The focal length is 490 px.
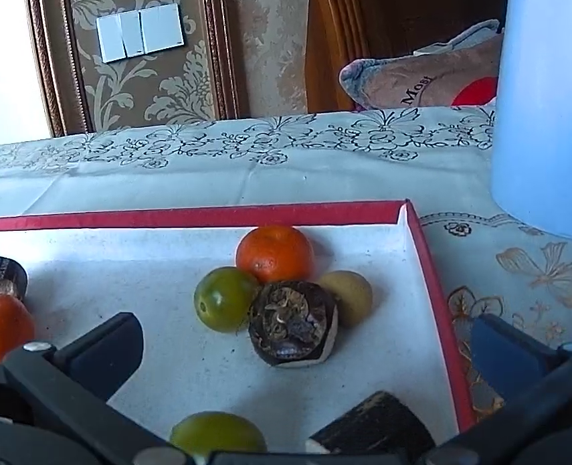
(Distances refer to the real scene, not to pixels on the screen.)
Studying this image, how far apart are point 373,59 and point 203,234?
0.96 metres

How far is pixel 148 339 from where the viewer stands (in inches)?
10.18

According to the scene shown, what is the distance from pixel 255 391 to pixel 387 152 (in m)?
0.30

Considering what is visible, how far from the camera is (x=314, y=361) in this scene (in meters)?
0.22

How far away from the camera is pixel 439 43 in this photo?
1330mm

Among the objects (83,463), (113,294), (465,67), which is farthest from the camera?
(465,67)

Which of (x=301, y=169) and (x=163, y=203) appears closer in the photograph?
(x=163, y=203)

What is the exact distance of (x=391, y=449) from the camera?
0.502ft

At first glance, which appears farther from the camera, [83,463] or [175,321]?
[175,321]

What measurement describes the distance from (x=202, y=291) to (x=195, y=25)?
866mm

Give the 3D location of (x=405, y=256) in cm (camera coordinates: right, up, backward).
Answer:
(7.2, -1.5, -29.6)

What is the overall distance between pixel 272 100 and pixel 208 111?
211 millimetres

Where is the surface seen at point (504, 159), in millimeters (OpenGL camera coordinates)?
(159, 51, -336)

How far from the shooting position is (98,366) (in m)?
0.10

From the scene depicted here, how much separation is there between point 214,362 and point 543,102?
25.8 cm

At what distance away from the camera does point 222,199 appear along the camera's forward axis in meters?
0.40

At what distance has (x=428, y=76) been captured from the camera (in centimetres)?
99.6

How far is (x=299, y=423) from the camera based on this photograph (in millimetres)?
202

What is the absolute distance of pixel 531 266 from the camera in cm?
27.7

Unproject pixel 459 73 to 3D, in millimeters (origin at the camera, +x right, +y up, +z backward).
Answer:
(388, 352, -1026)

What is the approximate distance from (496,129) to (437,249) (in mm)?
117

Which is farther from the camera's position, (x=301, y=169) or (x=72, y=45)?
(x=72, y=45)

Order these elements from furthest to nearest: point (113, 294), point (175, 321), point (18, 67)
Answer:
point (18, 67) > point (113, 294) > point (175, 321)
